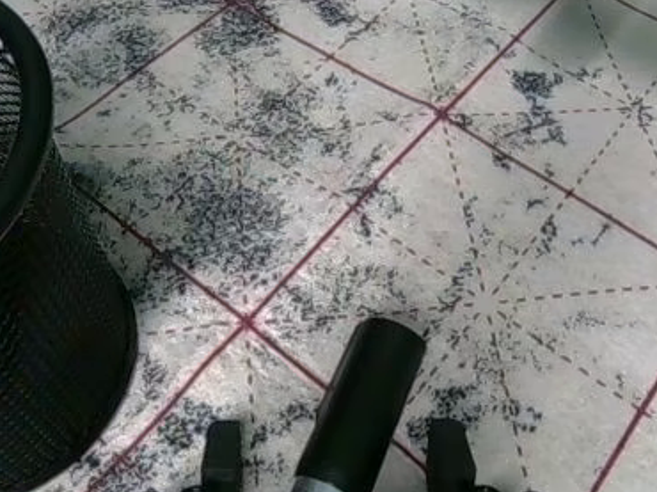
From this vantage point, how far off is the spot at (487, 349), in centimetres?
19.7
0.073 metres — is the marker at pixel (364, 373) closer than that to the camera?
no
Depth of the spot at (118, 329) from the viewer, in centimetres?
18.1
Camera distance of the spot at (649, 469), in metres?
0.182
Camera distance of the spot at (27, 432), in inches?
6.1
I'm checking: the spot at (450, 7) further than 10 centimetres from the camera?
yes
